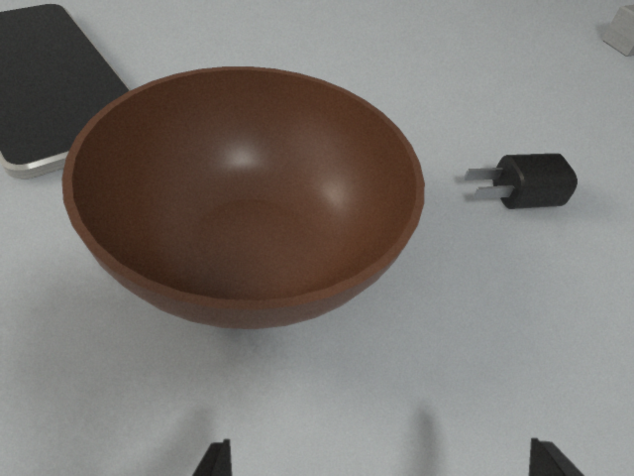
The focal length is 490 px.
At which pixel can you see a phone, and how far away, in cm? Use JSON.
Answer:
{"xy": [48, 87], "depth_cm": 25.3}

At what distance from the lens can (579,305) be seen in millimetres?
207

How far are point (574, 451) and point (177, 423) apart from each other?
13.2 cm

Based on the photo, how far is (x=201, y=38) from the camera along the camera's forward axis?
31.7cm

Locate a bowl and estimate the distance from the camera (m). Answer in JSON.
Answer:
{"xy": [243, 194], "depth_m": 0.223}

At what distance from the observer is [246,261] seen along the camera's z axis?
19.9cm

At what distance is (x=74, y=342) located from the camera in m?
0.173

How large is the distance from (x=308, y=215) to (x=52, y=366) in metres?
0.113

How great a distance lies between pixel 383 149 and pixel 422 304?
2.57 inches

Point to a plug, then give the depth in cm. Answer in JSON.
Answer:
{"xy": [527, 180], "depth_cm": 22.7}

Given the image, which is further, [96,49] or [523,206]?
[96,49]

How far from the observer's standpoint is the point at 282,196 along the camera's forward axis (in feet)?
0.736

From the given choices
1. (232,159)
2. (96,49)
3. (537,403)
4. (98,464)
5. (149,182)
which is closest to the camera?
(98,464)

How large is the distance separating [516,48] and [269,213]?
0.248 m

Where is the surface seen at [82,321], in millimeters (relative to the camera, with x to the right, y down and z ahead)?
(-85, 30, 178)

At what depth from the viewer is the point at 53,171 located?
225 millimetres

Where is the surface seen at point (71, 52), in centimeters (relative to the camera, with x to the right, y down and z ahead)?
(-13.7, -10.4, 27.6)

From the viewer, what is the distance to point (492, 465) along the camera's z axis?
16.1cm

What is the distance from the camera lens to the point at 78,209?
0.154 m

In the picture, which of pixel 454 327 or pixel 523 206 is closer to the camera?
pixel 454 327
